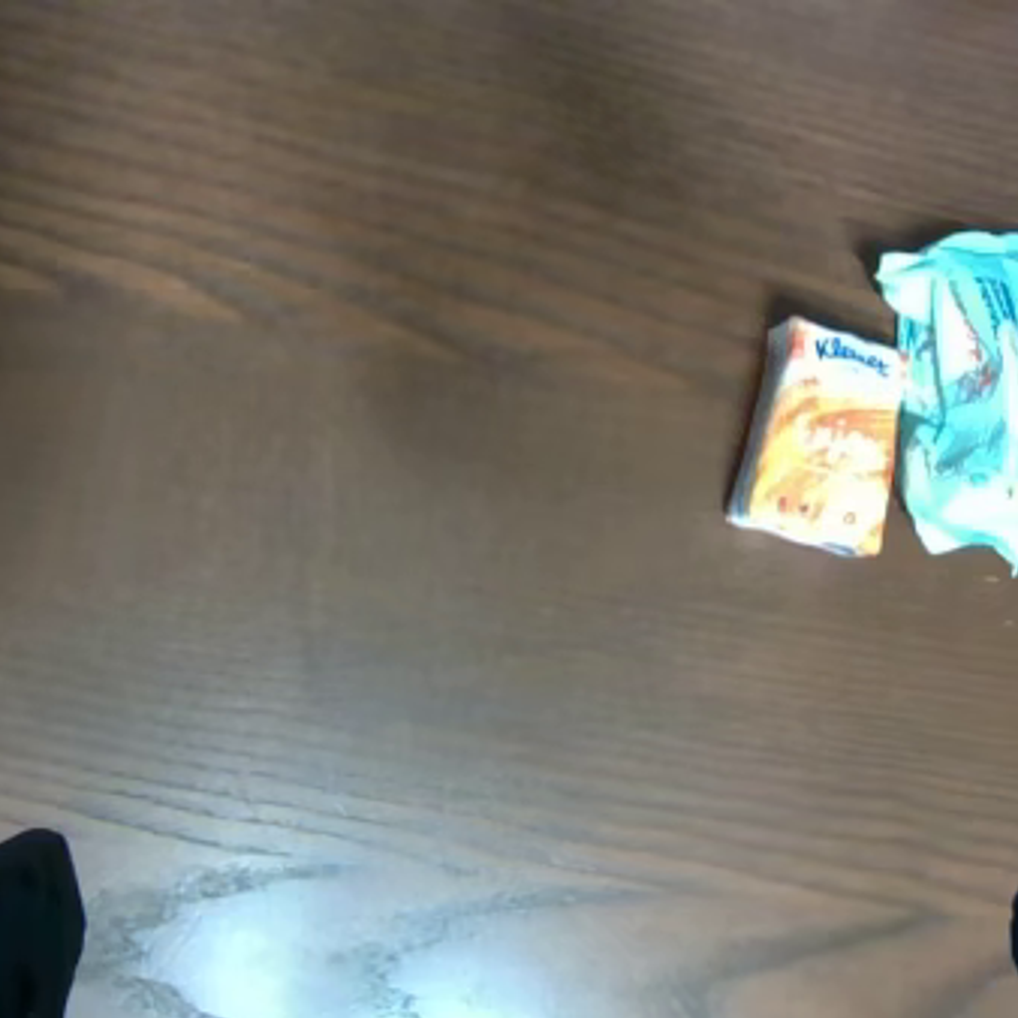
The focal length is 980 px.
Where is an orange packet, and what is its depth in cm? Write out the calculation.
Position in the image: (817, 468)
Edges: (801, 541), (849, 336)
Apparent span = √((849 − 801)² + (541 − 336)²) = 211 px
True span ≈ 7.3 cm
Depth = focal length × true span / apparent span = 980 × 7.3 / 211 = 33.9 cm
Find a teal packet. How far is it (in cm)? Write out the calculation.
Position in the image: (965, 287)
Edges: (950, 549), (965, 233)
Apparent span = √((965 − 950)² + (549 − 233)²) = 316 px
True span ≈ 11.4 cm
Depth = focal length × true span / apparent span = 980 × 11.4 / 316 = 35.4 cm
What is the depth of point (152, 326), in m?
0.337
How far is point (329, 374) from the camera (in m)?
0.344
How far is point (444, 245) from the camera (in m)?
0.353
